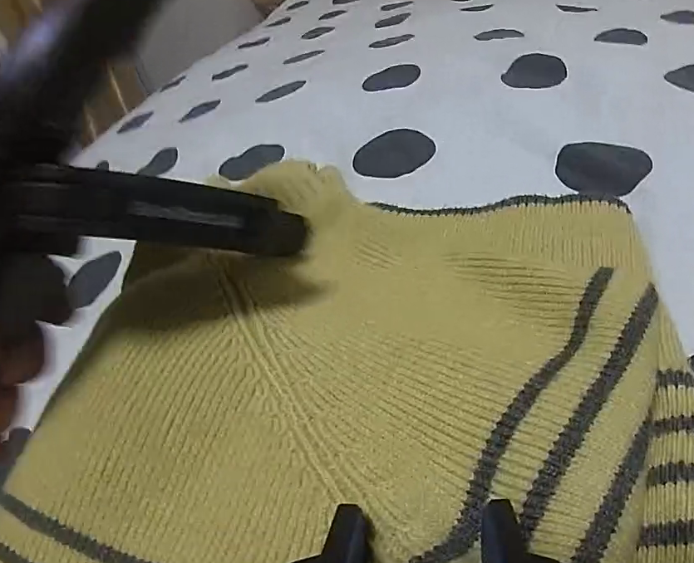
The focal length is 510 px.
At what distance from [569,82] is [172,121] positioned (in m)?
0.500

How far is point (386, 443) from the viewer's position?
13.7cm

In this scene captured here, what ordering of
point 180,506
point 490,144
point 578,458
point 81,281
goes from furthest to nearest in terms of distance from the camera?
point 81,281 > point 490,144 > point 180,506 > point 578,458

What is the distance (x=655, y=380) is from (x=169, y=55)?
7.123 ft

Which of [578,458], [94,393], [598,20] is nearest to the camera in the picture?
[578,458]

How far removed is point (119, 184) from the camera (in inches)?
6.18

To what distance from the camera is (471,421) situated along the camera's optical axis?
0.437 ft

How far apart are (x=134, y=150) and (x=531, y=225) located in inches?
22.34

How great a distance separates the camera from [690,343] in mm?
164

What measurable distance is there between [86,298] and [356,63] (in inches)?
15.71

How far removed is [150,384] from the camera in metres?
0.170

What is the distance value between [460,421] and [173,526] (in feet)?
0.303

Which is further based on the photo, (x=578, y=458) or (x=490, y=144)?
(x=490, y=144)

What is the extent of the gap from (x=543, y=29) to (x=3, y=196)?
561 millimetres

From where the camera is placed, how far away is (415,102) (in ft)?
1.362

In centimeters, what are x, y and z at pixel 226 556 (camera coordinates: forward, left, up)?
(12.6, 3.6, -7.5)

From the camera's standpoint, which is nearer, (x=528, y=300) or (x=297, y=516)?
(x=297, y=516)

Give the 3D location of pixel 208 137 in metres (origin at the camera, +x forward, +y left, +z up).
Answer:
(0.531, 0.152, 0.161)

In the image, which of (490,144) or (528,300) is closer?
(528,300)

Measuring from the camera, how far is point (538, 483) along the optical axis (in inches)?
4.46

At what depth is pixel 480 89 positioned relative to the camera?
1.320 ft

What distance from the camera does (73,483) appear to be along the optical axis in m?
0.151

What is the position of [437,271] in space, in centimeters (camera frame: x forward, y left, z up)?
(19.2, -3.4, 0.4)
